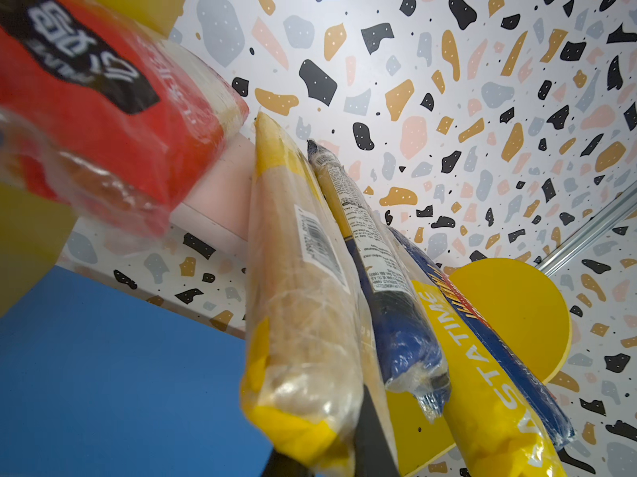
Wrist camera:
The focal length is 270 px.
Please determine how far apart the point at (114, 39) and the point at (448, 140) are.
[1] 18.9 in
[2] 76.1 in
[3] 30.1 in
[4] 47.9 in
1
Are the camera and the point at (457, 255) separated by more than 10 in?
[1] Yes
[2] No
1
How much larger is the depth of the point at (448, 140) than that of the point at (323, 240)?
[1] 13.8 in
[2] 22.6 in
1
